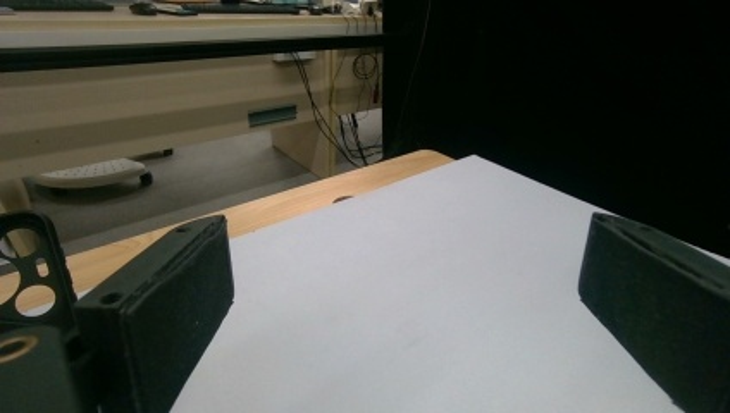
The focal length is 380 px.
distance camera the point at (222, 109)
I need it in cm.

approx. 140.5 cm

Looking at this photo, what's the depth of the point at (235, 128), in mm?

approx. 1475 mm

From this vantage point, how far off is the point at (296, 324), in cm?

approx. 31.3 cm

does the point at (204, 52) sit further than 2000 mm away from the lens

no

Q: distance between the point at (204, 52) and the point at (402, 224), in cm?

approx. 81.0 cm

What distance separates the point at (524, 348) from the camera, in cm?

approx. 30.2 cm

